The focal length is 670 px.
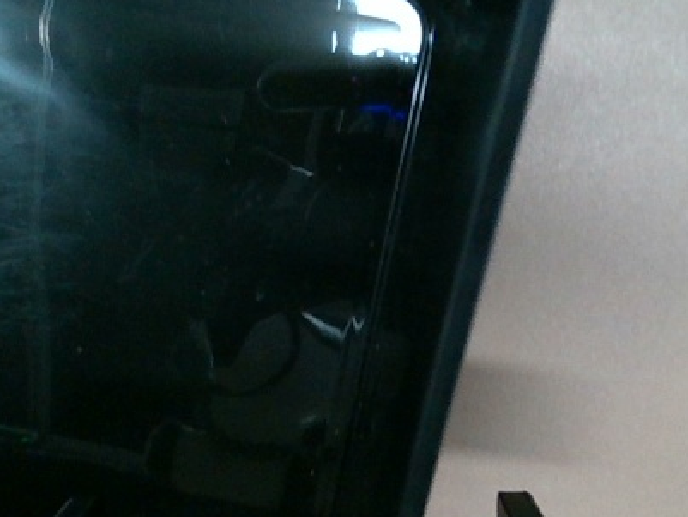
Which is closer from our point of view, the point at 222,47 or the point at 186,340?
the point at 222,47

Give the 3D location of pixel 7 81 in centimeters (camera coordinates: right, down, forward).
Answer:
(-9.5, -5.0, 18.8)

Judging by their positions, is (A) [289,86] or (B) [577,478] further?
(B) [577,478]

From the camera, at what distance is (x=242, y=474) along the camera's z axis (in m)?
0.21

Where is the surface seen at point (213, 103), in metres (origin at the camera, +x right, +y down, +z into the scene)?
(-0.036, -0.043, 0.184)

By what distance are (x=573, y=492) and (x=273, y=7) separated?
0.548 ft

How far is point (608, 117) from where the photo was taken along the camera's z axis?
0.577 ft

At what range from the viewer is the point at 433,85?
0.16m

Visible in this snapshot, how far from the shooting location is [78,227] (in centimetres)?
19.7

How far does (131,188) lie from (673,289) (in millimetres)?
157

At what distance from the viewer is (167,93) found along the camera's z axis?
0.606 feet

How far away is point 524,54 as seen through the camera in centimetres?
9.4

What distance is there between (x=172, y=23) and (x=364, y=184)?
68 millimetres

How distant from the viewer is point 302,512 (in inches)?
8.41

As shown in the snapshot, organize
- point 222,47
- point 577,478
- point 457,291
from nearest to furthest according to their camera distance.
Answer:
point 457,291, point 222,47, point 577,478

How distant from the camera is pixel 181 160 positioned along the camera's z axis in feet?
0.62

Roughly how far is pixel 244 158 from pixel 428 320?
0.09m

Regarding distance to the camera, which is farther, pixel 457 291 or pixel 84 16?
pixel 84 16

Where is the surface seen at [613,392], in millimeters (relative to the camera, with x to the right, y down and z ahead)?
(79, 39, 194)

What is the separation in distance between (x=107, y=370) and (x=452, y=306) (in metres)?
0.14

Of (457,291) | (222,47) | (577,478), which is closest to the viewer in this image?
(457,291)

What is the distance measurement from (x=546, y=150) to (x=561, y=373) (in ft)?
0.21

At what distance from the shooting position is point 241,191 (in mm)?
190
